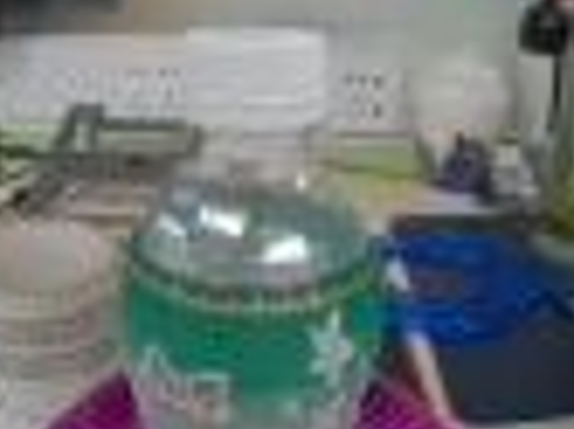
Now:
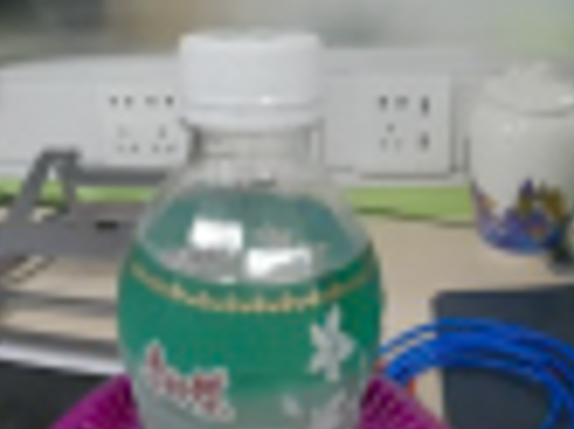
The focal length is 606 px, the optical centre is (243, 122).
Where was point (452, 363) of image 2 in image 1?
[405, 255]
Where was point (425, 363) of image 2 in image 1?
[384, 256]
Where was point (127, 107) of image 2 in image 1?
[141, 75]
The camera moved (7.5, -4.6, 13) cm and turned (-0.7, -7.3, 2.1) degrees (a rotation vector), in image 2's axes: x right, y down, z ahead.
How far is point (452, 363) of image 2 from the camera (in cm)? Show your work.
Same point in image 1: (405, 255)
Lens distortion: too large to triangulate
Depth ≈ 32.6 cm
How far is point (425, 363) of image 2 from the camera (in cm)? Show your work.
Same point in image 1: (384, 256)
Lens distortion: too large to triangulate
Depth ≈ 32.3 cm
